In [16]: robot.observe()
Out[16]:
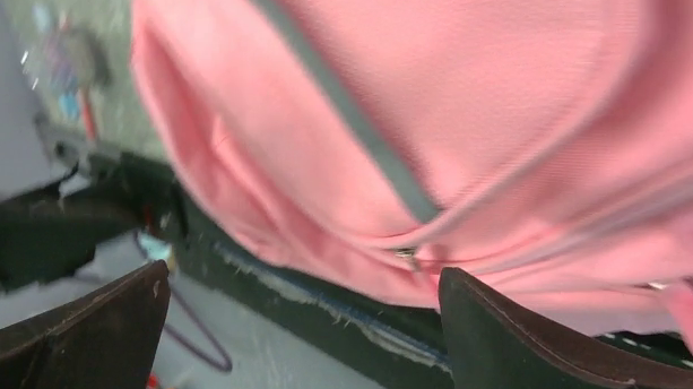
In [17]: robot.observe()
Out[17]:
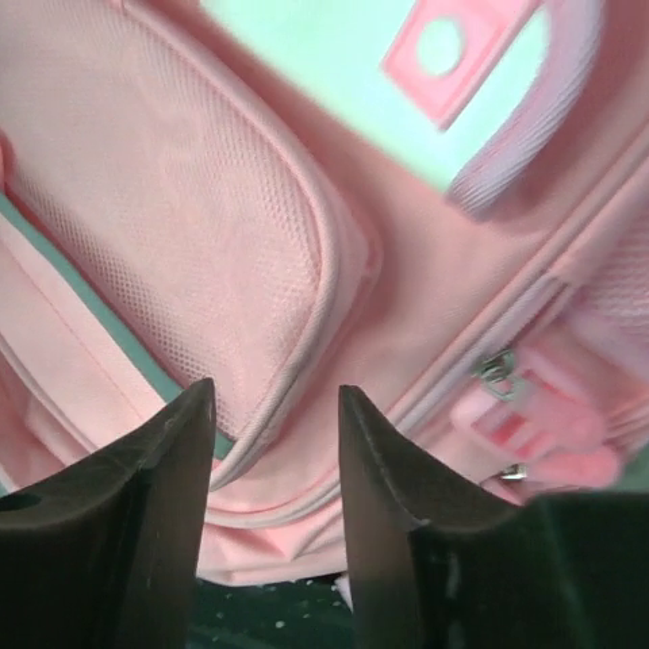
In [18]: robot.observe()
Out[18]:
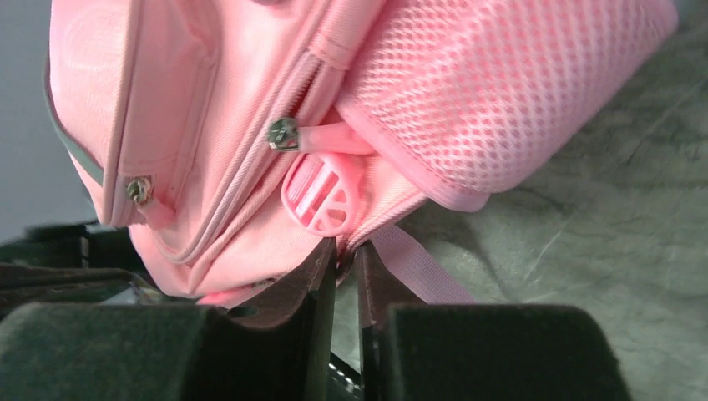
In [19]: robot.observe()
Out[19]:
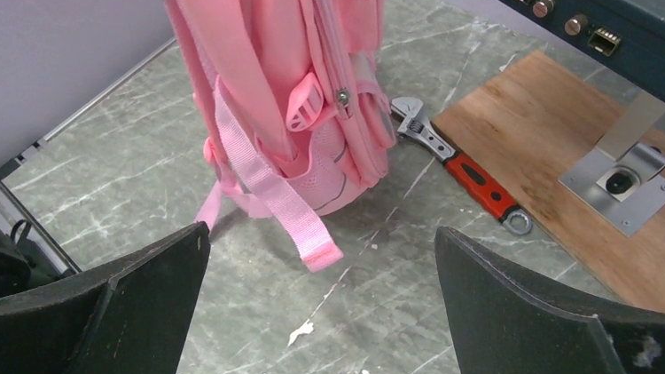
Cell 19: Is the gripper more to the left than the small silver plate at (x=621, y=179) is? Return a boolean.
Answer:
True
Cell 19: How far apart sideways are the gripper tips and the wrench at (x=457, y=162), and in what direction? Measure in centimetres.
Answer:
16.6 cm right
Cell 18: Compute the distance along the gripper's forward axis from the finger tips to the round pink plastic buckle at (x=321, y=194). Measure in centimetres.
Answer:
About 0.7 cm
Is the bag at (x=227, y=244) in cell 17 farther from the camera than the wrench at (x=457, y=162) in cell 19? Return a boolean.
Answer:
False
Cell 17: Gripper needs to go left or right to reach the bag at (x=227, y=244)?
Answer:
Left
